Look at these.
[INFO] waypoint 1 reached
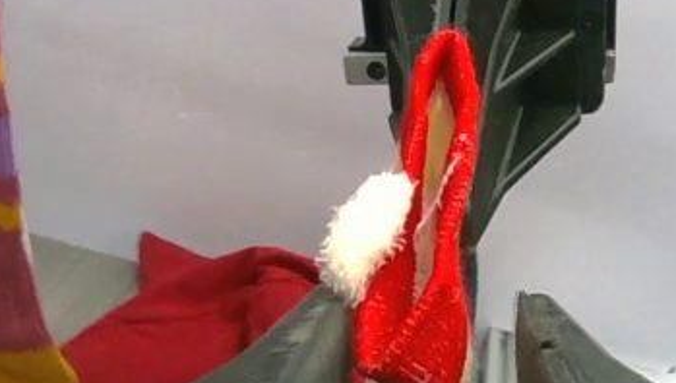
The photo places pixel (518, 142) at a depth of 210 mm.
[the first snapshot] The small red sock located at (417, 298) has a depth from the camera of 132 mm.
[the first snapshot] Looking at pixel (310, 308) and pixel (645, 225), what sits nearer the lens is pixel (310, 308).
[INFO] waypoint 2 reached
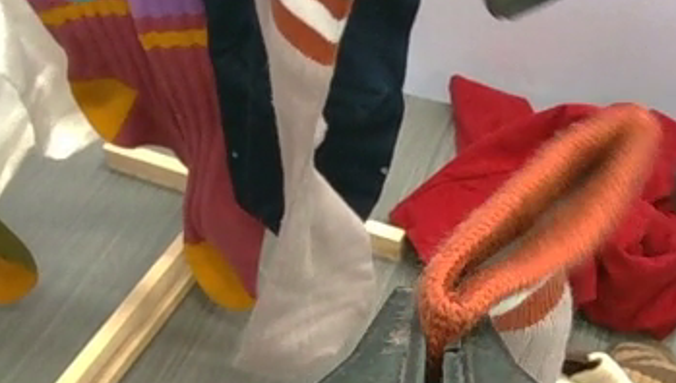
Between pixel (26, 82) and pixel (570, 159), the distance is 449 mm.
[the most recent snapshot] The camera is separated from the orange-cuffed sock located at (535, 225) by 133 mm.
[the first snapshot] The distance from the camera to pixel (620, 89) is 652 mm.
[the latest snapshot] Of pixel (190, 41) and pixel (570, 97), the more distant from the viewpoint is pixel (570, 97).
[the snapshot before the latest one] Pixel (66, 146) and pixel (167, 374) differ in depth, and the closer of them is pixel (167, 374).
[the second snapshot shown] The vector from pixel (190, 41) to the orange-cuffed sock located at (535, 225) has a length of 323 mm.
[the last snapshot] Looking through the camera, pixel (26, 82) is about 524 mm away.
